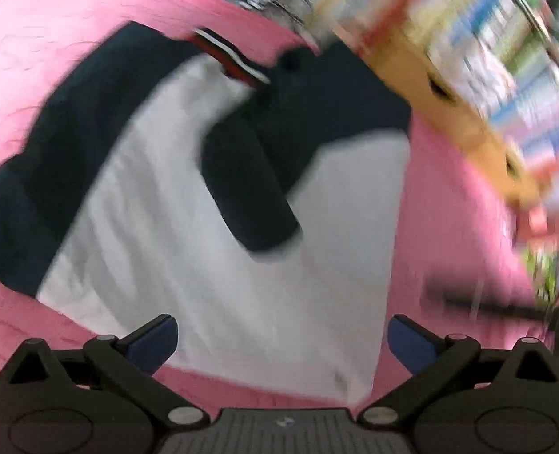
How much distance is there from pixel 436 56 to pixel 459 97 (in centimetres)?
9.3

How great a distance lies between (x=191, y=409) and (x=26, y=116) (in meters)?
0.251

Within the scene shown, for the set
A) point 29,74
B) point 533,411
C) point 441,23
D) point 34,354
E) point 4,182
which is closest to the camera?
point 533,411

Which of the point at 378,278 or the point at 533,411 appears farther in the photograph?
the point at 378,278

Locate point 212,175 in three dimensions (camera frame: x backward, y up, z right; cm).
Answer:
(-21.6, 3.4, -4.4)

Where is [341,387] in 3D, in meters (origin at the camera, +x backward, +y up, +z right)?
(-0.229, -0.121, 0.047)

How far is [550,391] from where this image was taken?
50 millimetres

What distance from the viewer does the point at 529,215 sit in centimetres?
54.4

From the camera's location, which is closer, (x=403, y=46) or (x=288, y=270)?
(x=288, y=270)

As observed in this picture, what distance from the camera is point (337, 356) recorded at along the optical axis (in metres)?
0.236

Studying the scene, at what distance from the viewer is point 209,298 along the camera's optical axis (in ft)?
0.660

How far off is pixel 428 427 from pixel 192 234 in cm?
17.7

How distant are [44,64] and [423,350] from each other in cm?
33.8

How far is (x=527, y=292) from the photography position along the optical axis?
1.727 feet

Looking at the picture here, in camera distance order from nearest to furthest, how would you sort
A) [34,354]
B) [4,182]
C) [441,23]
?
1. [34,354]
2. [4,182]
3. [441,23]

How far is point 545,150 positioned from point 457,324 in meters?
0.503

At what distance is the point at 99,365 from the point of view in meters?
0.072

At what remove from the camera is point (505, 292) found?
462mm

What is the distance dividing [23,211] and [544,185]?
842mm

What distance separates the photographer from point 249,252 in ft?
0.723

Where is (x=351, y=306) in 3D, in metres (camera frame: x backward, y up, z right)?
(-0.254, -0.062, 0.057)

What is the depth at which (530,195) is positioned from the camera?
1.889 feet
